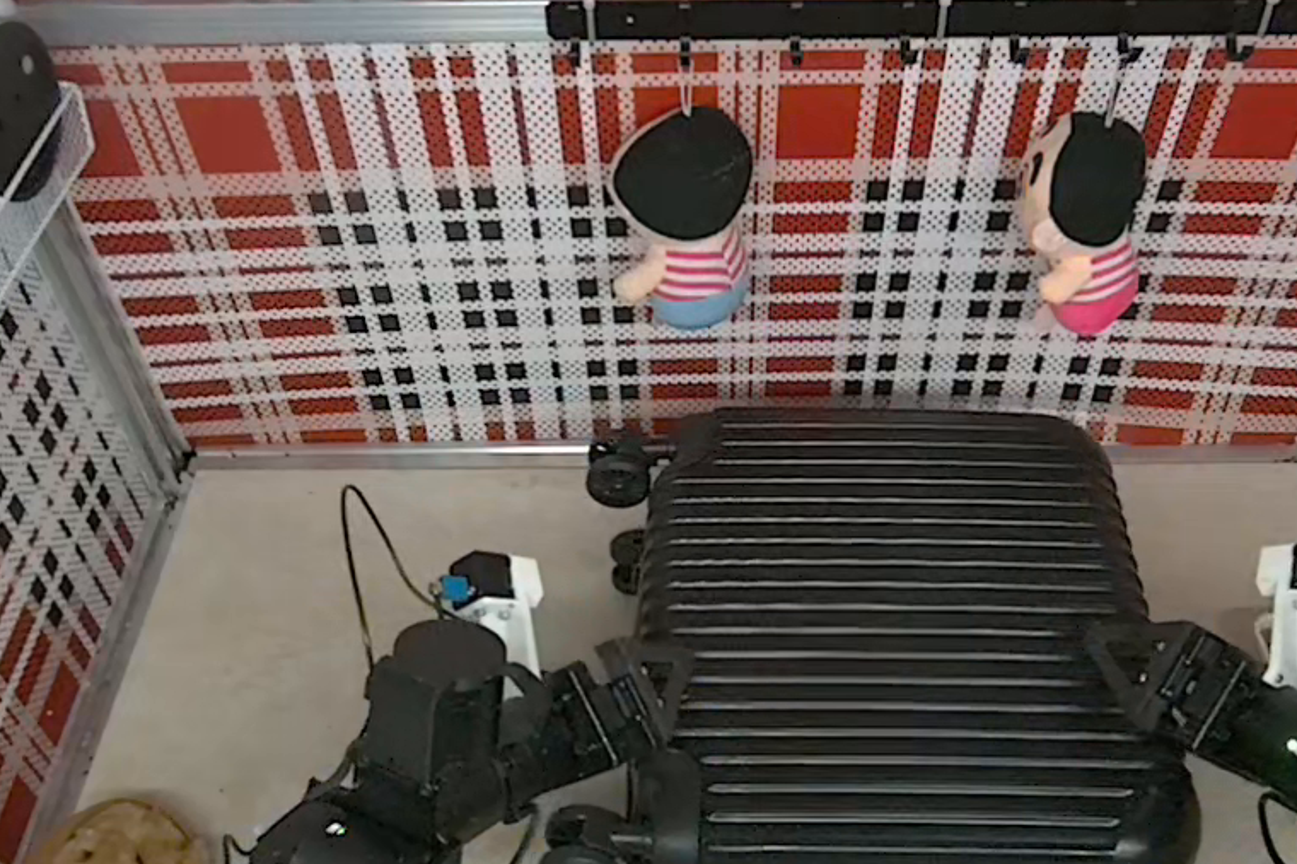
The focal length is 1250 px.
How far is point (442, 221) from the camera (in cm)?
108.9
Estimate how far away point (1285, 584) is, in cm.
74.4
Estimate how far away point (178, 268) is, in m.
1.11
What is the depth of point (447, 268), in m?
1.13
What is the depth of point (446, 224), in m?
1.09
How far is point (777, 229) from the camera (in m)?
1.11
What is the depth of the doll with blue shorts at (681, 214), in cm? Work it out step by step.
Endpoints: (618, 214), (744, 214)
Real size ≈ 9.8 cm
Size in the image = 744 - 618 = 126 px
Depth = focal length × real size / size in the image = 1250 × 9.8 / 126 = 97.2 cm
